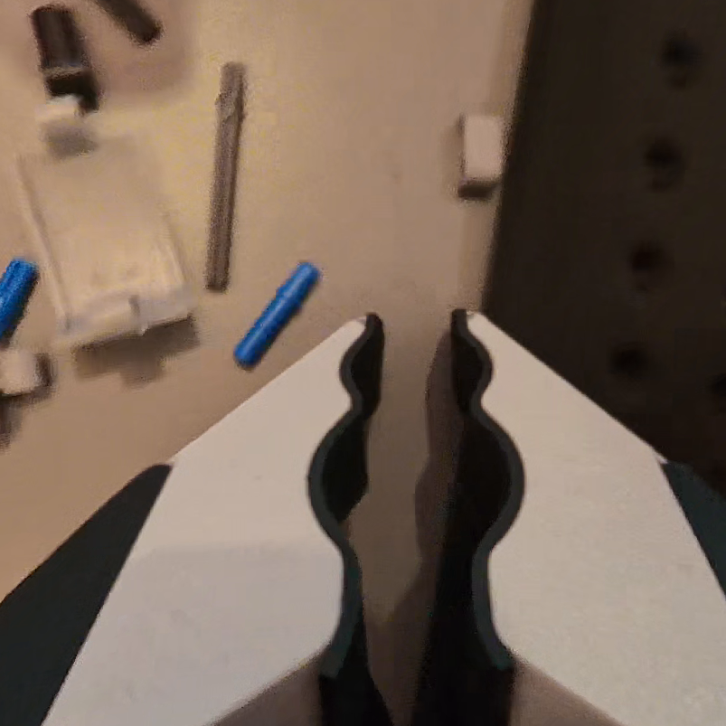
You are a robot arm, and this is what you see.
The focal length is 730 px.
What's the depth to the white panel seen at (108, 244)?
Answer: 0.146 m
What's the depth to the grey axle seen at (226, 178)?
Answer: 0.148 m
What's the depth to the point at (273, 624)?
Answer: 0.073 m
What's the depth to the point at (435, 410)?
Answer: 0.157 m
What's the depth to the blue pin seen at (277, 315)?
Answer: 0.149 m
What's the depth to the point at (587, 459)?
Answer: 0.093 m
